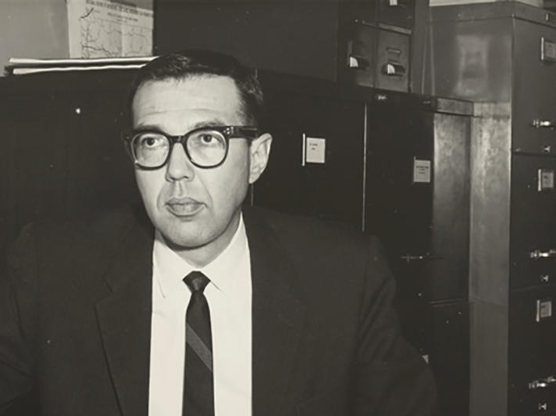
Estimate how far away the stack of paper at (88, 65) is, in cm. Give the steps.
Endpoints: (4, 66), (145, 64)
True size ≈ 31.1 cm
Apparent size = √((145 - 4)² + (66 - 64)²) = 141 px
Focal length ≈ 1100 px
Distance from the camera = focal length · true size / apparent size = 1100 · 31.1 / 141 = 242.6 cm
